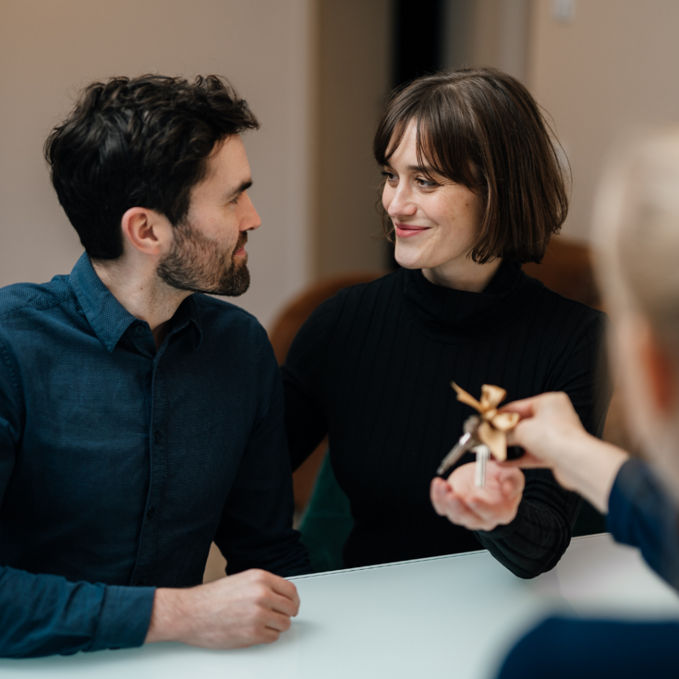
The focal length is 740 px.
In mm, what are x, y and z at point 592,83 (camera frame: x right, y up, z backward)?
(913, 922, -2682)

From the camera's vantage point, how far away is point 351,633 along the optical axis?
0.95 metres

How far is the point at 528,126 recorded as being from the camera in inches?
51.1

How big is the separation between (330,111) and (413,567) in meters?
3.33

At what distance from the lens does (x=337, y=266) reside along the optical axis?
14.0 ft

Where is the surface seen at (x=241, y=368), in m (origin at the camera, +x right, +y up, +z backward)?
(-0.16, -0.05, -1.25)

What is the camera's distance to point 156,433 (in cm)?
111

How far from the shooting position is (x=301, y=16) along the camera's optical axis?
331 centimetres

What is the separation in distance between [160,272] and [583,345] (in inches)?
28.0

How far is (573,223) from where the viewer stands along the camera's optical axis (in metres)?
2.81

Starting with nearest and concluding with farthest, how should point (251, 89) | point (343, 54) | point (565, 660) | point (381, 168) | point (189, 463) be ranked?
point (565, 660), point (189, 463), point (381, 168), point (251, 89), point (343, 54)

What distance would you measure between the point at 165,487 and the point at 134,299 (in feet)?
0.95

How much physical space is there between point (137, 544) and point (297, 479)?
1.40 m

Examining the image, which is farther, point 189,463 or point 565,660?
point 189,463

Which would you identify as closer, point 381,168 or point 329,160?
point 381,168

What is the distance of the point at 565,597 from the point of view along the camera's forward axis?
1063mm

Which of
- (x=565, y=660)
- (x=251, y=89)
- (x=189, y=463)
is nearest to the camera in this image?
(x=565, y=660)

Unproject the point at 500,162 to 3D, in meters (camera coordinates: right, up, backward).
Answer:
(0.28, 0.30, -1.28)

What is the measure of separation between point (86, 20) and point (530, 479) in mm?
2620

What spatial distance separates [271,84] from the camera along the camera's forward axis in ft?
11.0

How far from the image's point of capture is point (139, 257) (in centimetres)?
113

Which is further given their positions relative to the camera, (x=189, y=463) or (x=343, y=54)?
(x=343, y=54)

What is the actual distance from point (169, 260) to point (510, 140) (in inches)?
24.1
